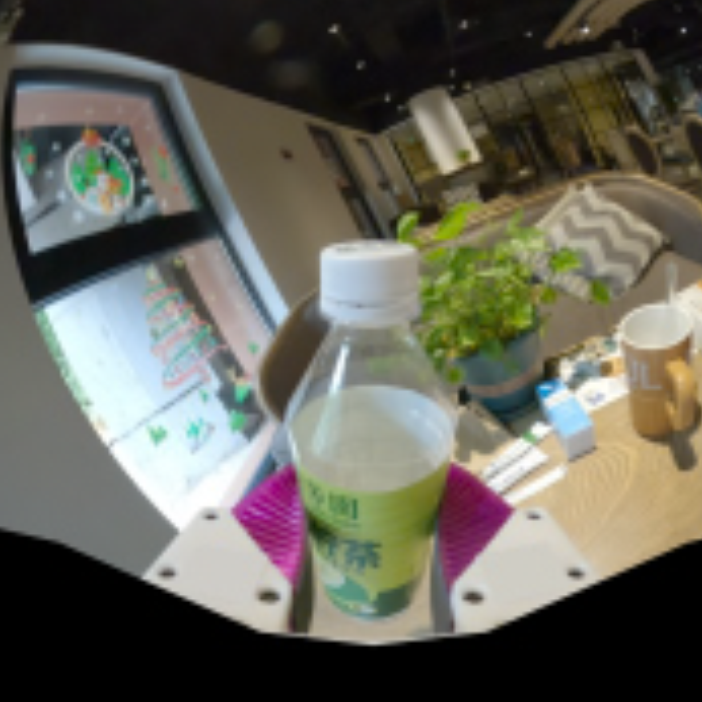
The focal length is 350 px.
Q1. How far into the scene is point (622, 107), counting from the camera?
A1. ~3.53 metres

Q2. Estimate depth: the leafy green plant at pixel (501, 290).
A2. ~0.38 metres

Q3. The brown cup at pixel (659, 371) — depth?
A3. ~0.24 metres

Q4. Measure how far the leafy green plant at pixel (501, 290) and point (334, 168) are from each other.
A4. ~4.06 metres

